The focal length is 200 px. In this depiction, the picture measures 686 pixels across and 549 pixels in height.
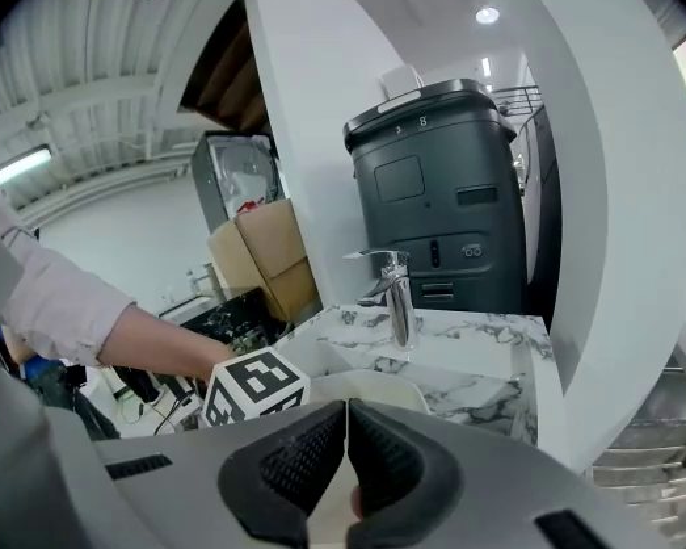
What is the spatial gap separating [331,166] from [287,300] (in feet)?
2.088

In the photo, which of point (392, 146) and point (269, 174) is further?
point (269, 174)

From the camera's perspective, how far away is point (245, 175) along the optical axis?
1.478 m

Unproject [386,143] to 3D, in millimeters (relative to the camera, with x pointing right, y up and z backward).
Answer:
(138, 430, -596)

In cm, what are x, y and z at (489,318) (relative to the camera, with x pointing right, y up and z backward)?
(24.2, -6.6, -27.7)

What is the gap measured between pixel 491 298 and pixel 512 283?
85mm

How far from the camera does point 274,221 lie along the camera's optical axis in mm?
778

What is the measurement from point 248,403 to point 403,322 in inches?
10.25

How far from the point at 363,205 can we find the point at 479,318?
58.4cm

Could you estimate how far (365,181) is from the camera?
0.696 m

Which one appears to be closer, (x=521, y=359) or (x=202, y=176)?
(x=521, y=359)

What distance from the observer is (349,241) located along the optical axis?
37.65 inches

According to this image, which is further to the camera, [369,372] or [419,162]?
[419,162]

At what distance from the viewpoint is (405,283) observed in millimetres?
303

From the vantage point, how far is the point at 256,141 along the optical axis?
1.549 m

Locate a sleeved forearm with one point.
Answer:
(68,311)

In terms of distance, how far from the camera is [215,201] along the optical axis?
55.73 inches

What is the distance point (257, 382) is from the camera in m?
0.145
